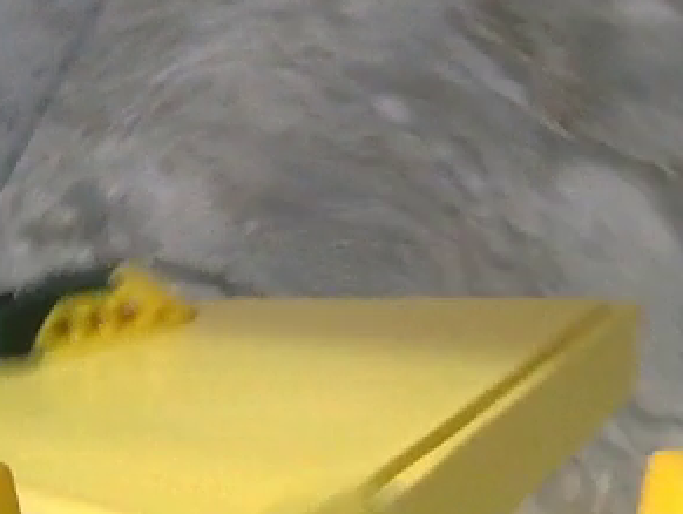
Prompt: Depth to the spot at pixel x=52, y=404, please. Report lengths in m.
Response: Approx. 0.29 m.

Prompt: quick check: the spot at pixel x=360, y=217 or the spot at pixel x=92, y=17 closer to cam?
Response: The spot at pixel x=360, y=217.

Prompt: What depth does the camera see the spot at pixel x=264, y=327 at? Report lengths in m.
Response: Approx. 0.33 m.

Prompt: How far does the camera sit from the spot at pixel x=458, y=144? Report lengths in m.
Response: Approx. 0.50 m.

